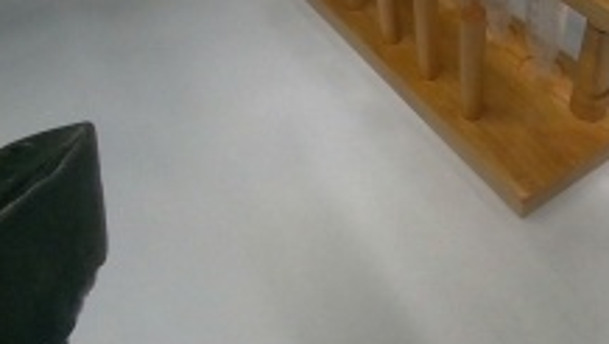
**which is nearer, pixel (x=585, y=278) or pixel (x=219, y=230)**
pixel (x=585, y=278)

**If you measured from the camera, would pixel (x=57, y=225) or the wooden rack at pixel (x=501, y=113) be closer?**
pixel (x=57, y=225)

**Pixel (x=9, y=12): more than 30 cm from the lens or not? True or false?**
true

